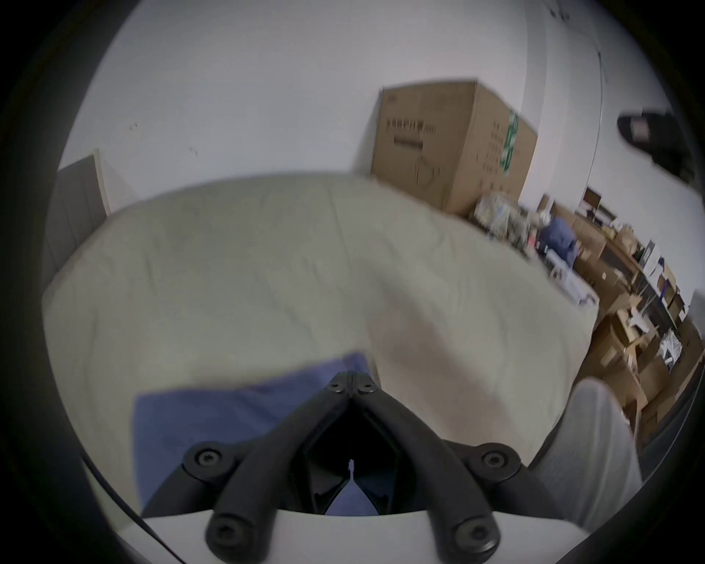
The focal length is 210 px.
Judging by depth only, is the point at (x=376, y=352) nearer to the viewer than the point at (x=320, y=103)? yep
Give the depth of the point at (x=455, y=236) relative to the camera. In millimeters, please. 519
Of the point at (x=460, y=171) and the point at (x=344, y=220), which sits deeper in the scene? point at (x=460, y=171)
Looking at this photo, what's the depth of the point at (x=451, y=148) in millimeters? 556
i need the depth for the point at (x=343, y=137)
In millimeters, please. 903
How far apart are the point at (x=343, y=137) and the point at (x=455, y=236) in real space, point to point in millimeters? 799
